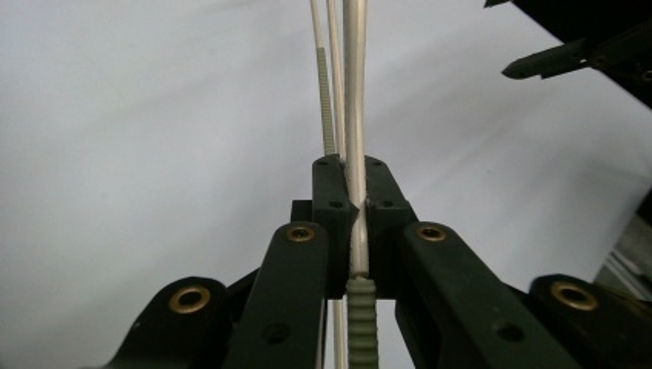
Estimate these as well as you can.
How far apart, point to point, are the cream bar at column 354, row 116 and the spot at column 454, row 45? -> about 14.2 inches
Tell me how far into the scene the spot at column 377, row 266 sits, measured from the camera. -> about 3.4 inches
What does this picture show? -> It shows a close-up of a dark robotic gripper with its jaws around a thin pale rod, against a whitish background.
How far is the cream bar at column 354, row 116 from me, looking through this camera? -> about 3.6 inches
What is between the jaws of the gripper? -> A thin, pale rod
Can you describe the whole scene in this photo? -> A dark gripper with brass-coloured fittings at its joints reaches in from the bottom of the photo, its jaws close around a pale rod. More thin, pale rods run alongside, and some have ribbed grey-green sections. The background is a plain whitish surface, with another dark mechanical part at the upper right.
